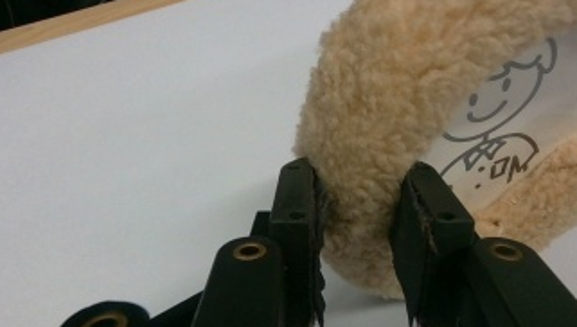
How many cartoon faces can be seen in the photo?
One
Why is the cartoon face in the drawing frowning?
The cartoon face isn't frowning; it is smiling.
Which one is more distant from the lens: pixel <570, 202> or pixel <225, 24>?
pixel <225, 24>
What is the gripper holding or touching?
A fuzzy tan object
